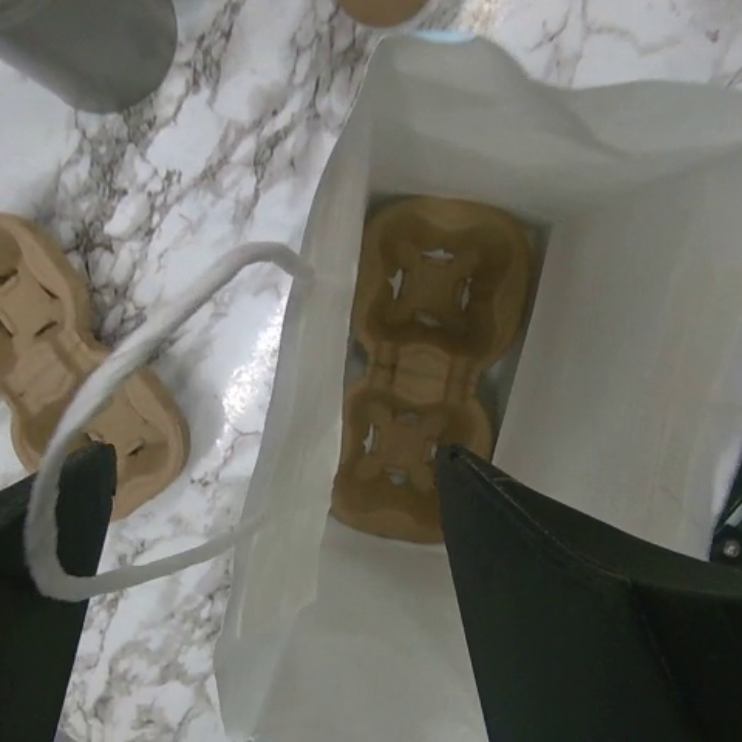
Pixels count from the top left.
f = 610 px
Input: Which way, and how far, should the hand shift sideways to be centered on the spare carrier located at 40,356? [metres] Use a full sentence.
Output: The left-right offset of the spare carrier located at 40,356 with respect to the end effector is 0.16 m to the left.
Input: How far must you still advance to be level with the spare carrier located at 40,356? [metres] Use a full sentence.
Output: In the gripper's forward direction, the gap from the tips to the spare carrier located at 40,356 measures 0.18 m.
